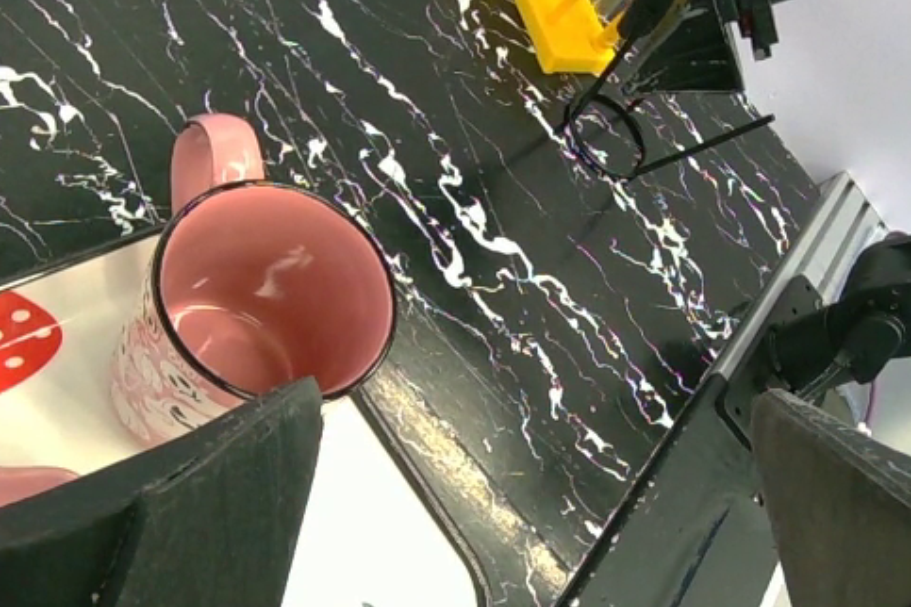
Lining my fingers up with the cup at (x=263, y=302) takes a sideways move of 13.2 cm left.
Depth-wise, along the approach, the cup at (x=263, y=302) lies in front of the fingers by 14.2 cm.
